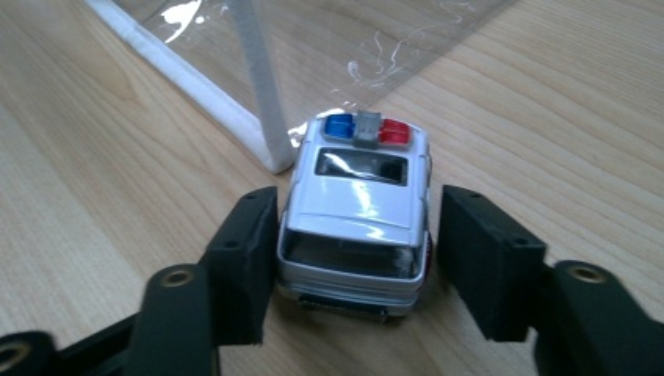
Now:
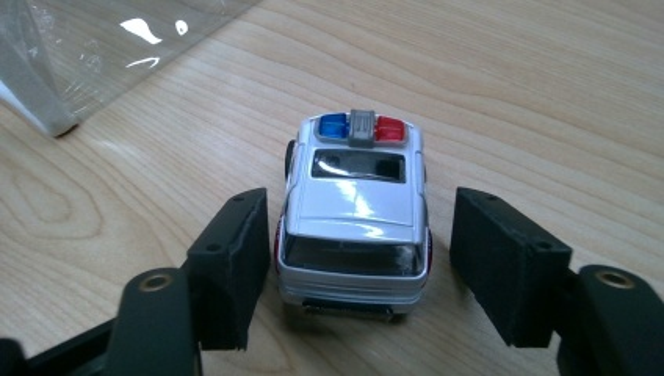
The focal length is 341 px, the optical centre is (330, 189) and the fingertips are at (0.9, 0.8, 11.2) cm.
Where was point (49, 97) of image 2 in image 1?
[286, 136]
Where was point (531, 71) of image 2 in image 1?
out of view
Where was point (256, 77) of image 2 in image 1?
[480, 132]
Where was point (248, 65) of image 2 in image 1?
[468, 115]
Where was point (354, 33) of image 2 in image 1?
[581, 91]
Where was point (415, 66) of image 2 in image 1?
out of view
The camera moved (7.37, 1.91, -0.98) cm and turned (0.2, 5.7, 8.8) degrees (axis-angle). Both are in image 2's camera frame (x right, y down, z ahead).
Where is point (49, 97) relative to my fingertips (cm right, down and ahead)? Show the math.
In image 1: (286, 136)
Lens distortion: small
Corrected for the turn = (286, 136) rotated by (-0.2, -5.7, -8.8) degrees = (243, 146)
Parallax in x = 243 - 49 = 194 px
Pixels from centre = 243 - 330 = -87 px
Depth = (focal length * move right - pixels from centre * move ahead) / parallax = (341 * 7.37 - (-87) * (-0.98)) / 194 = (2513.17 - 85.26) / 194 = 2427.91 / 194 = 12.5 cm
Right of the camera = (x - centre x) * depth / focal length = (49 - 330) * 12.5 / 341 = -10.3 cm
Down from the camera = (y - centre y) * depth / focal length = (97 - 189) * 12.5 / 341 = -3.4 cm
From the fingertips = (right, down, depth) - fingertips = (-10.3, -3.4, 12.5) - (0.9, 0.8, 11.2) = (-11.2, -4.2, 1.3) cm
If I closed now, would that point be between the fingertips? no
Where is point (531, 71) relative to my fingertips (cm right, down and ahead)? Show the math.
In image 1: out of view, so can't triangulate
Depth by eye ~ 15.1 cm
Right of the camera = (x - centre x) * depth / focal length = (531 - 330) * 15.1 / 341 = 8.9 cm
Down from the camera = (y - centre y) * depth / focal length = (71 - 189) * 15.1 / 341 = -5.2 cm
From the fingertips = (right, down, depth) - fingertips = (8.9, -5.2, 15.1) - (0.9, 0.8, 11.2) = (8.0, -6.0, 3.9) cm
If I closed now, would that point be between the fingertips? no
